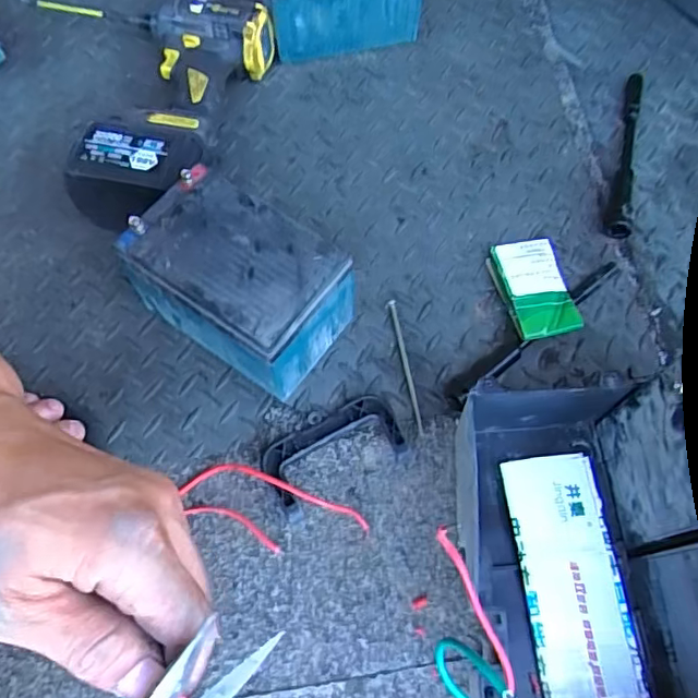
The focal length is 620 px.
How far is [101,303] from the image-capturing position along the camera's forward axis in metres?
0.56

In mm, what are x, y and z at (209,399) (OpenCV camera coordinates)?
(-115, 42, 513)

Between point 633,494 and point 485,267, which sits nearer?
point 633,494

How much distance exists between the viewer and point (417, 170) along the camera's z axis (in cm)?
60.1

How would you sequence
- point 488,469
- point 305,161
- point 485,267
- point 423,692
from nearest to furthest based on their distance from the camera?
1. point 423,692
2. point 488,469
3. point 485,267
4. point 305,161

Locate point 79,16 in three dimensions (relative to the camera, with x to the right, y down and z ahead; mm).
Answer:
(-291, -358, 669)

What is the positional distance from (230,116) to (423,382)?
0.35 meters

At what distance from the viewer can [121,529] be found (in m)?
0.23

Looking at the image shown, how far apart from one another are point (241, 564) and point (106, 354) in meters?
0.21

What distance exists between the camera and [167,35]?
0.62m

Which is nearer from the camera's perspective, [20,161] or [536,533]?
[536,533]

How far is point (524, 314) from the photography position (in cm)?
51.6

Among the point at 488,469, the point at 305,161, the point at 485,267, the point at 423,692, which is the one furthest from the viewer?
the point at 305,161

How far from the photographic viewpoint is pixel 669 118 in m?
0.60

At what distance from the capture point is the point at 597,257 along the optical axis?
1.803ft

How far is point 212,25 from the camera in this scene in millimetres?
600

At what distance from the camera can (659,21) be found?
0.64 m

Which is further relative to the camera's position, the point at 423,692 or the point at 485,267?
the point at 485,267

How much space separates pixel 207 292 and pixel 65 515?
0.24 meters

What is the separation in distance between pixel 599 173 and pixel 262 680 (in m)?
0.52

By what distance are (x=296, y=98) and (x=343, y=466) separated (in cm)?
38.2

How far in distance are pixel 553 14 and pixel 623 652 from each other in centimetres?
60.8

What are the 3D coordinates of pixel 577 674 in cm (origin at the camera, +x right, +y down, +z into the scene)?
(15.2, 21.7, 41.3)
